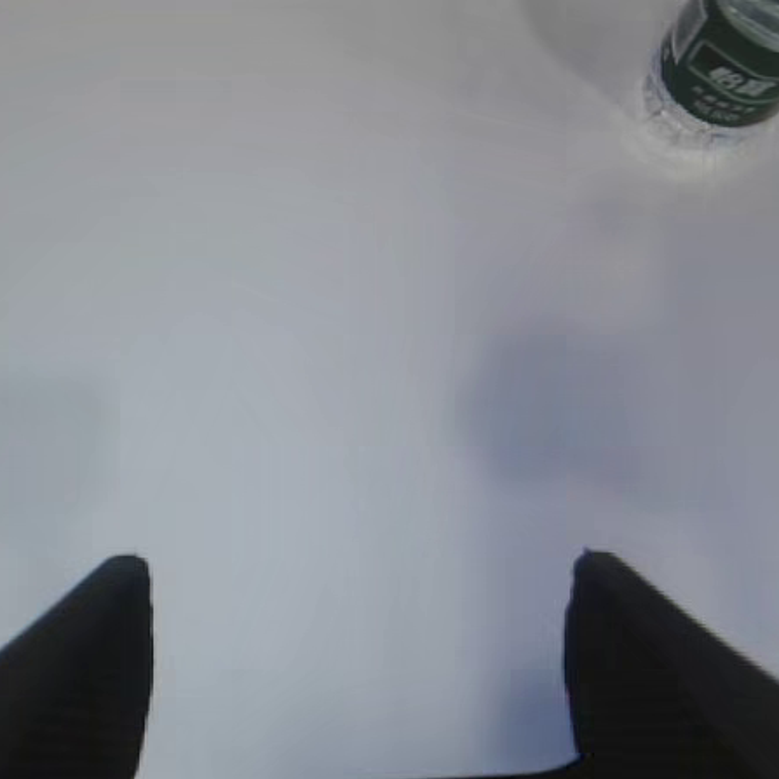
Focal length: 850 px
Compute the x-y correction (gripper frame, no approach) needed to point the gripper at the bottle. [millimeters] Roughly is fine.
142 mm to the right and 71 mm up.
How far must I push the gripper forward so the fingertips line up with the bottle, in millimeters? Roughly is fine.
247 mm from the fingertips.
